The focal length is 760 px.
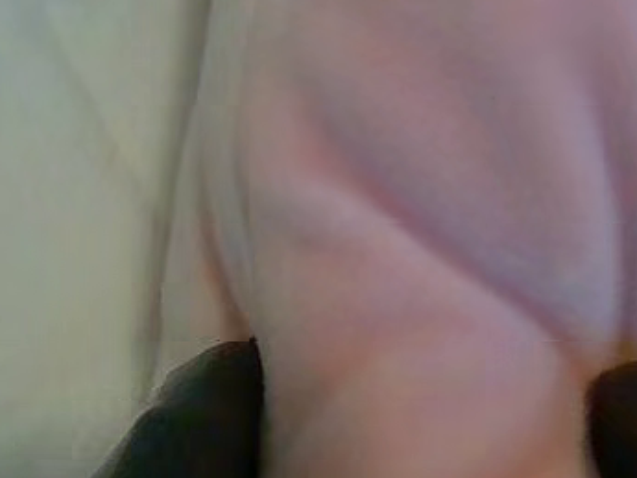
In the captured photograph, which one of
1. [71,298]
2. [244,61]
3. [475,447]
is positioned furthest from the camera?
[71,298]

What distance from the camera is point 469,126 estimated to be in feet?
0.29

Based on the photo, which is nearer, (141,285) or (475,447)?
(475,447)

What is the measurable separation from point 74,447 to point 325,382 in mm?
65

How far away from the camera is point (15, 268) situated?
14.3 centimetres

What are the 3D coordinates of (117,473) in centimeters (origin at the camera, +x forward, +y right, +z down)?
(6.9, -1.9, 2.2)

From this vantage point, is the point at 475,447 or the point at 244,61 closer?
the point at 475,447

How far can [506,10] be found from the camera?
0.09 meters

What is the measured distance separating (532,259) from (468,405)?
2.0 centimetres

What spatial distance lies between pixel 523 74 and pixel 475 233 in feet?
0.06

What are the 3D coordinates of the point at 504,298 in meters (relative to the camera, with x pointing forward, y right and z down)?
(0.087, 0.022, 0.007)

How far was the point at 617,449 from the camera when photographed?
7.8cm

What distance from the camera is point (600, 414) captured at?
0.08 m

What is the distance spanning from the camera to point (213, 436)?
0.08m

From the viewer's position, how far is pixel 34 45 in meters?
0.17

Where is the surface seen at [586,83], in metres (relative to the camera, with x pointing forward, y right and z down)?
(0.087, 0.031, -0.018)

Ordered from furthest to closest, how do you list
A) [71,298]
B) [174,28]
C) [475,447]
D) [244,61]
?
[174,28] → [71,298] → [244,61] → [475,447]

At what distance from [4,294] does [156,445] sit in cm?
7.8

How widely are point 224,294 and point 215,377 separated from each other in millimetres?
22

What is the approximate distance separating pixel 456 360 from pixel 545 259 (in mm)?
17

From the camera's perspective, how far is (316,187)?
8.9cm

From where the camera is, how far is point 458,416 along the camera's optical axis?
0.08 meters

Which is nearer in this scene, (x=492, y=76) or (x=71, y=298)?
(x=492, y=76)
